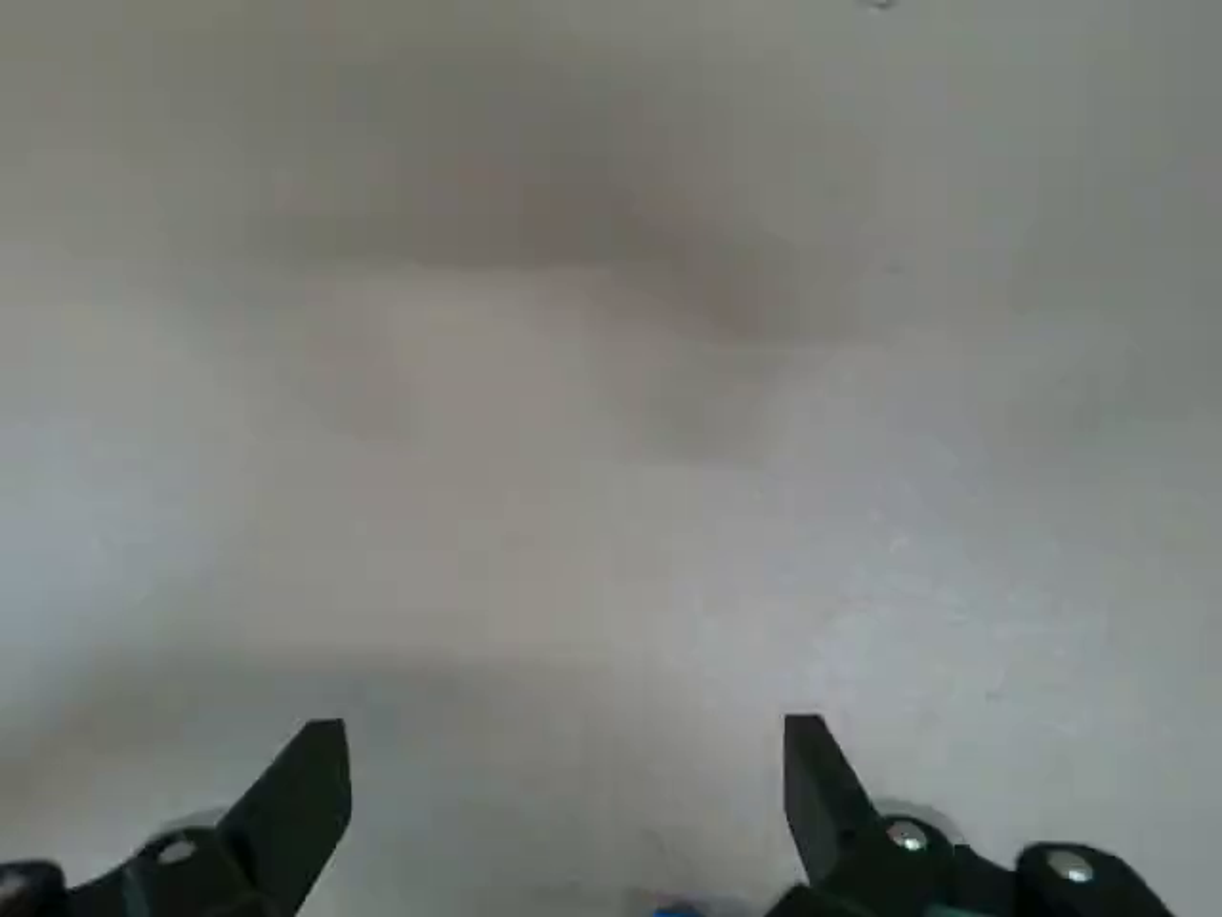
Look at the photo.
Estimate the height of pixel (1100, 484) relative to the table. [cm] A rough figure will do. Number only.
0
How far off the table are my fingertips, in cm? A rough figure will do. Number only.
6
